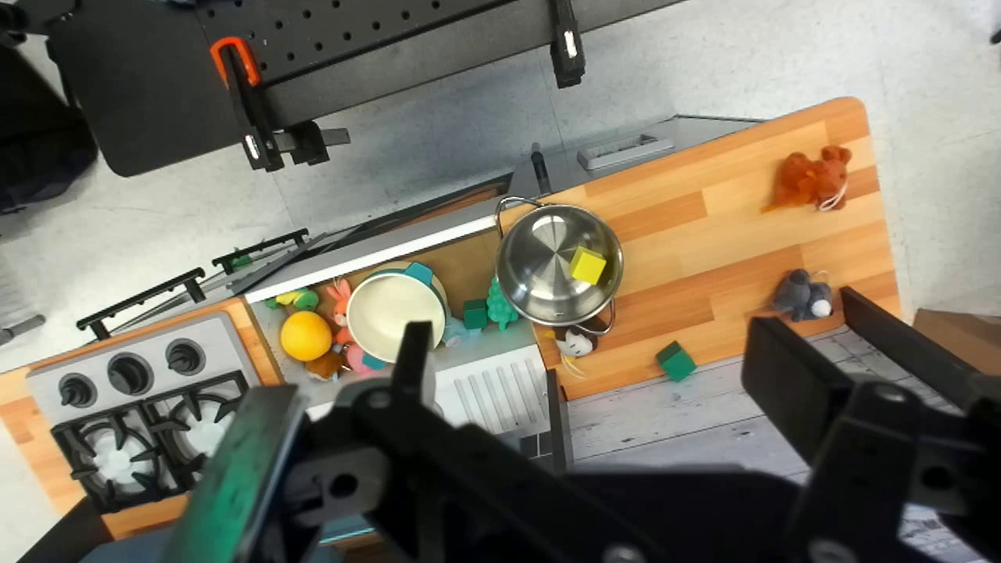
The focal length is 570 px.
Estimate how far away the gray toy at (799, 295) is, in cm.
60.9
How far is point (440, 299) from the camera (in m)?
0.721
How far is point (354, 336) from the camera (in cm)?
72.5
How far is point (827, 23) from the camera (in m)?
1.128
